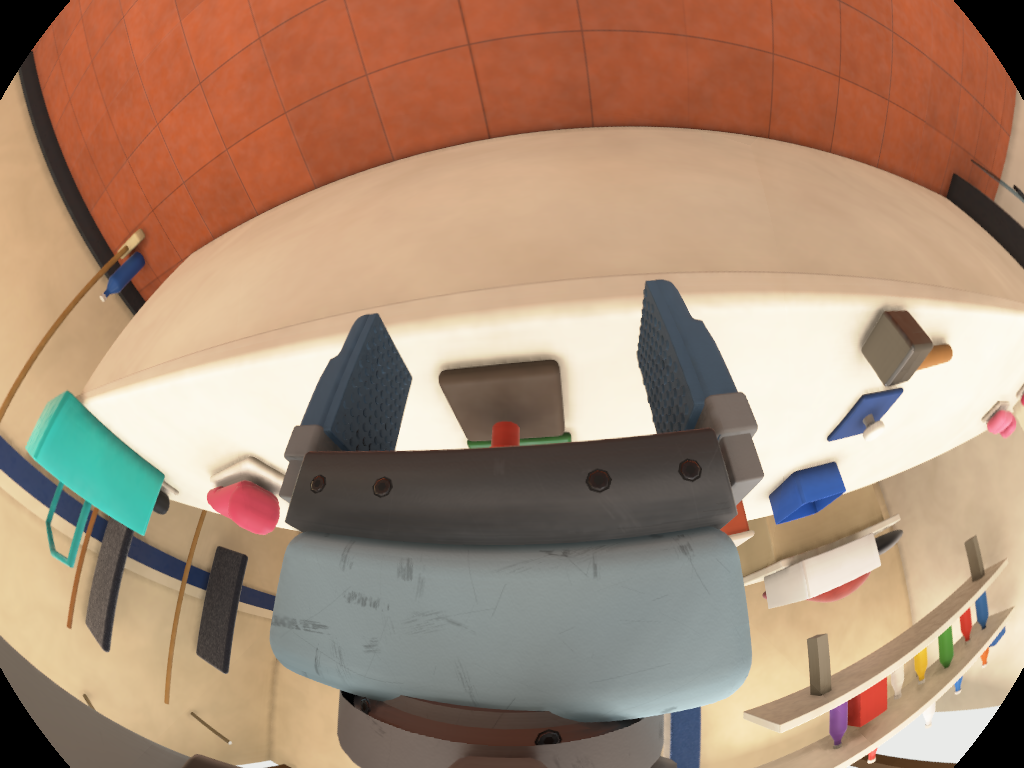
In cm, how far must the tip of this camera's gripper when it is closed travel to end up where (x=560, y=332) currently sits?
9.4

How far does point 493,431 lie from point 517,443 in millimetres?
19

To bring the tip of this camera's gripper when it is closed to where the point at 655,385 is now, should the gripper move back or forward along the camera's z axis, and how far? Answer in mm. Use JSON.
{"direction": "back", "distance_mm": 19}

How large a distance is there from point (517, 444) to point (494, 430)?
0.019 metres

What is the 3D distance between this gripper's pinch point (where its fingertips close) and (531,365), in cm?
10.3

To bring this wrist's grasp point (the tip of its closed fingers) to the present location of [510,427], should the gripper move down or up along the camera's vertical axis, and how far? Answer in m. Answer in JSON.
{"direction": "down", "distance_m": 0.049}

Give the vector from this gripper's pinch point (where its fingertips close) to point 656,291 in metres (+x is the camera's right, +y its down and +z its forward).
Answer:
(0.046, -0.011, -0.026)

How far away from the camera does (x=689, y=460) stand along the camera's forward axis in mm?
60

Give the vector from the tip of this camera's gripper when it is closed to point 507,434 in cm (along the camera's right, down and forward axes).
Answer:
(-0.4, 5.3, 11.0)

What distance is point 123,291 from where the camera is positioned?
1037 mm

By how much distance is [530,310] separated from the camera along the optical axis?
0.212 m

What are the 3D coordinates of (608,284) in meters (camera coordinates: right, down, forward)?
(0.062, -0.064, 0.215)

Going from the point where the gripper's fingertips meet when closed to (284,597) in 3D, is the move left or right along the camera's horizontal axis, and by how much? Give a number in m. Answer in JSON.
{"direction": "left", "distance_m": 0.047}

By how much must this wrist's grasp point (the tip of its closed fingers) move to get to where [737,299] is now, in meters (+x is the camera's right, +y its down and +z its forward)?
(0.146, -0.036, 0.062)

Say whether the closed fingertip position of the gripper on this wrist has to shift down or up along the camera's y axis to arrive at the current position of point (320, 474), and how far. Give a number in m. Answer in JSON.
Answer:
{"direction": "down", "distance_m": 0.040}

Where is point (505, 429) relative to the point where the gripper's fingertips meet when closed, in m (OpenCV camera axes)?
(-0.005, 0.050, 0.112)

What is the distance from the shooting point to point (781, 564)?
39.70 inches

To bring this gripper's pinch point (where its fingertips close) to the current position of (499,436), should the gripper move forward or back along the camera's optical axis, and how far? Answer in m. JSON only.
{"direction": "forward", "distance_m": 0.110}

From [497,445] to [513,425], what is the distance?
20 millimetres

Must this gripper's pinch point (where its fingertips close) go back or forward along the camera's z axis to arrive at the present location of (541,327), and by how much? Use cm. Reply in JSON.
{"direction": "forward", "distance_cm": 8.6}
